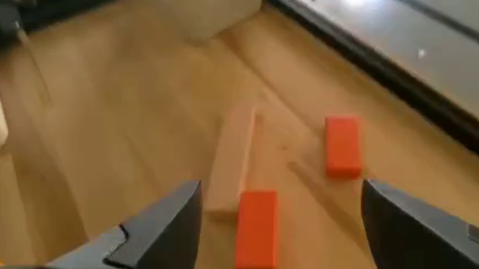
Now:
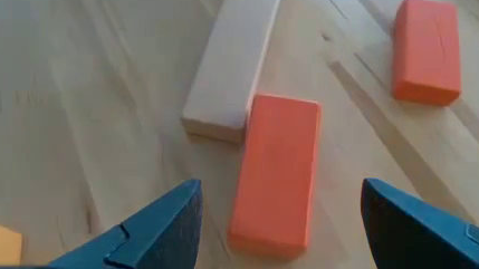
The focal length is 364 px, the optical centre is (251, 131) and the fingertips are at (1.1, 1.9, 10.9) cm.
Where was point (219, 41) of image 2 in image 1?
[219, 162]
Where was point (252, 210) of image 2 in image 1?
[245, 253]
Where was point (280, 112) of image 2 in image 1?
[255, 199]
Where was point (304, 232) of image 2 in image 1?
[272, 258]
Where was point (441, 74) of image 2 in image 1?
[350, 159]
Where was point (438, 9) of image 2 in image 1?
[346, 120]
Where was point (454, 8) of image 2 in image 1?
[358, 117]
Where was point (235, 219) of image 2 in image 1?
[237, 261]
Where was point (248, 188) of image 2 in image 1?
[241, 242]
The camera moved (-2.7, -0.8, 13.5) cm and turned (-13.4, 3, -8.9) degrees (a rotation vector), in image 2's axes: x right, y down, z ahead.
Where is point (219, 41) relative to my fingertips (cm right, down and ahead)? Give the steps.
In image 1: (219, 162)
Lens distortion: small
With the camera's turn undone = (219, 162) rotated by (13.4, -3, 8.9) degrees = (201, 70)
Disparity in y = 70 - 41 = 29 px
Pixels from centre = 70 - 131 = -61 px
Depth = (focal length * move down - pixels from centre * move ahead) / disparity = (364 * (-0.8) - (-61) * 13.5) / 29 = (-291.2 - (-823.5)) / 29 = 532.3 / 29 = 18.4 cm
Right of the camera = (x - centre x) * depth / focal length = (219 - 251) * 18.4 / 364 = -1.6 cm
Down from the camera = (y - centre y) * depth / focal length = (41 - 131) * 18.4 / 364 = -4.5 cm
From the fingertips = (right, down, depth) - fingertips = (-1.6, -4.5, 18.4) - (1.1, 1.9, 10.9) = (-2.7, -6.4, 7.5) cm
Is that point where the fingertips would close? no
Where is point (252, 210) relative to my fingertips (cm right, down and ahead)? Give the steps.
In image 1: (245, 253)
Lens distortion: small
With the camera's turn undone = (245, 253) rotated by (13.4, -3, 8.9) degrees = (215, 161)
Disparity in y = 161 - 210 = -49 px
Pixels from centre = 161 - 131 = 30 px
Depth = (focal length * move down - pixels from centre * move ahead) / disparity = (364 * (-0.8) - 30 * 13.5) / (-49) = (-291.2 - 405) / (-49) = -696.2 / (-49) = 14.2 cm
Right of the camera = (x - centre x) * depth / focal length = (252 - 251) * 14.2 / 364 = 0.0 cm
Down from the camera = (y - centre y) * depth / focal length = (210 - 131) * 14.2 / 364 = 3.1 cm
From the fingertips = (right, down, depth) - fingertips = (0.0, 3.1, 14.2) - (1.1, 1.9, 10.9) = (-1.1, 1.2, 3.3) cm
Is that point where the fingertips would close? no
